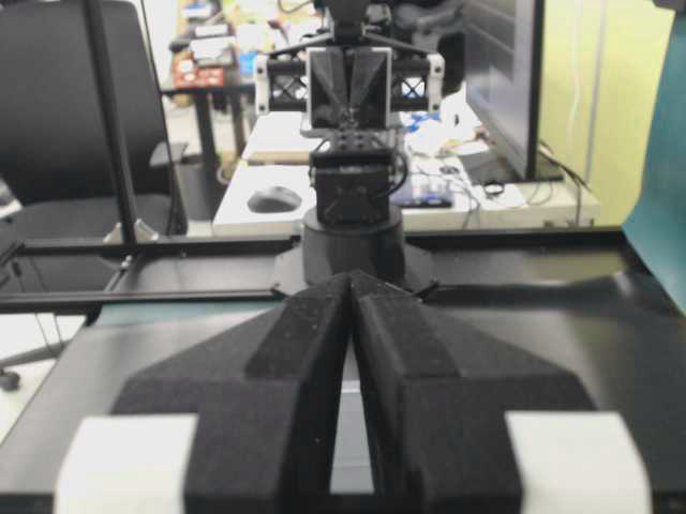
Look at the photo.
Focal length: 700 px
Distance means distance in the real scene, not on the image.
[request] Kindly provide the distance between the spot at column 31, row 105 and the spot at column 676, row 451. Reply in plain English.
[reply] It's about 152.0 cm.
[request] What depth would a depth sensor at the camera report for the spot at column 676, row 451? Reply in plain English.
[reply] Roughly 54.8 cm.
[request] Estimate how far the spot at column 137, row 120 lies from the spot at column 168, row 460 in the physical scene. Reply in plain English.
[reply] approx 163.8 cm
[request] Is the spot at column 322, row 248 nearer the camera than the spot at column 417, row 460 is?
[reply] No
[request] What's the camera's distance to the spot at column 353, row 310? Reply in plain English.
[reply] Roughly 14.5 cm from the viewpoint.
